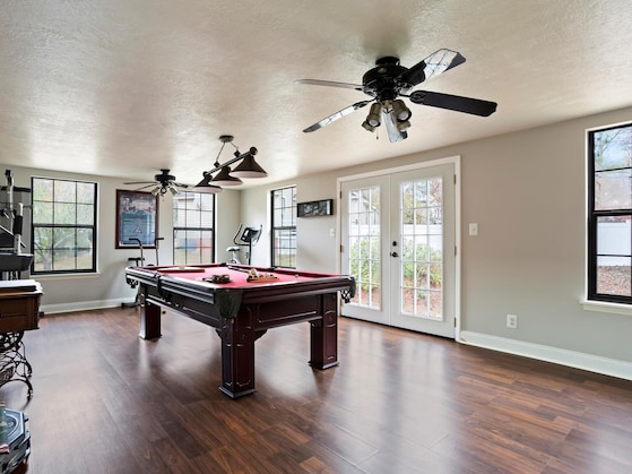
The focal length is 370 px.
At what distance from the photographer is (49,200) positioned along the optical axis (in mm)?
5841

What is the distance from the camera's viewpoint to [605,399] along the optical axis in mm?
2685

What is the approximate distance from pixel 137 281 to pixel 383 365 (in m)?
2.76

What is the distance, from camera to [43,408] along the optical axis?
8.22 ft

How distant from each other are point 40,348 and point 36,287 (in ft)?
5.04

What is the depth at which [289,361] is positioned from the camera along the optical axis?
11.5 ft

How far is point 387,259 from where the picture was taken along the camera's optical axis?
4976 millimetres

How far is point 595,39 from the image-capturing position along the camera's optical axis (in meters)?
2.04

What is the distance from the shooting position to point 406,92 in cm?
222

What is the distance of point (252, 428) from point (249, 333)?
2.32ft

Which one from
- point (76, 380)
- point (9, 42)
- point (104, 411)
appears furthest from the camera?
point (76, 380)

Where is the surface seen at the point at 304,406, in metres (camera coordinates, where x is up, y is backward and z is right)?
(-1.17, -2.56, -0.08)

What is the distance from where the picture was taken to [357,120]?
3.35 metres

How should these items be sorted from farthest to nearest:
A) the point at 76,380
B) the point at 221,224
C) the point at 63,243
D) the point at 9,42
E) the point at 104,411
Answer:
the point at 221,224 → the point at 63,243 → the point at 76,380 → the point at 104,411 → the point at 9,42

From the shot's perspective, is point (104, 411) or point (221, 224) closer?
point (104, 411)

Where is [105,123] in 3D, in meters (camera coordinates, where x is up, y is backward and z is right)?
(1.05, -3.43, -1.96)

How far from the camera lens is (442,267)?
4.40 meters

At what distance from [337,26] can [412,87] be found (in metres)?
0.55

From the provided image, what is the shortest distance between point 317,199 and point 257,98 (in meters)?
3.24

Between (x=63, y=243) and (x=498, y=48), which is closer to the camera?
(x=498, y=48)

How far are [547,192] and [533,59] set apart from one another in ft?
5.54

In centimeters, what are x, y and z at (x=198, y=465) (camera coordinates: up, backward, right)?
(-117, -189, -60)

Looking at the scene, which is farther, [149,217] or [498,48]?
[149,217]
